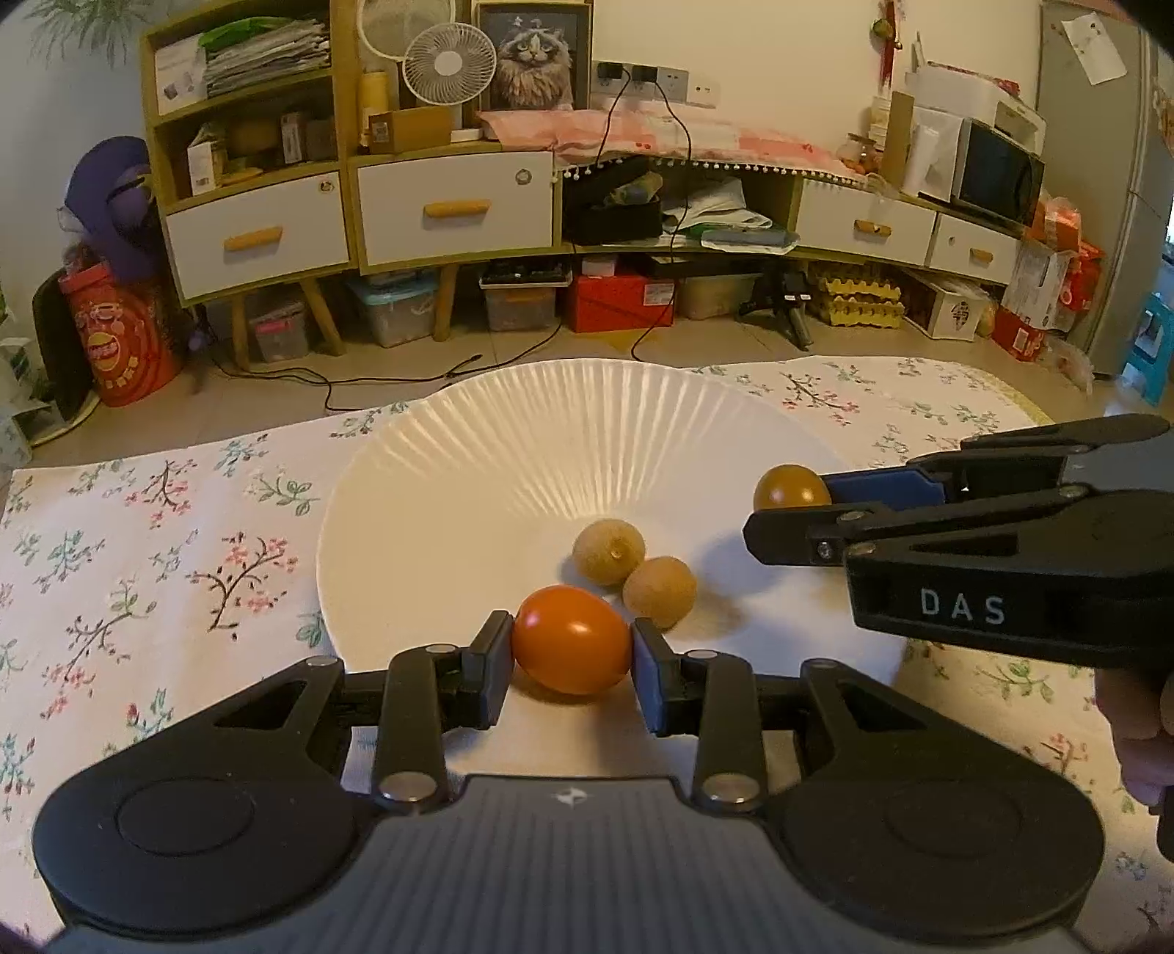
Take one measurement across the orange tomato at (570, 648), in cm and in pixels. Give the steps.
True size ~ 2.9 cm
Endpoints: (562, 693), (582, 590)
Size in the image = sqrt((582 - 562)**2 + (693 - 590)**2) = 105 px
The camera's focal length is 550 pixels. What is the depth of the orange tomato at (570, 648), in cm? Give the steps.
Depth = focal length * true size / size in the image = 550 * 2.9 / 105 = 15.2 cm
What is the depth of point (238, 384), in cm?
97.6
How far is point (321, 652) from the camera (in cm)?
18.4
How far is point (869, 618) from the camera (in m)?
0.106
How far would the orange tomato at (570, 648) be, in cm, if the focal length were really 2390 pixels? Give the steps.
Depth = focal length * true size / size in the image = 2390 * 2.9 / 105 = 66.0 cm
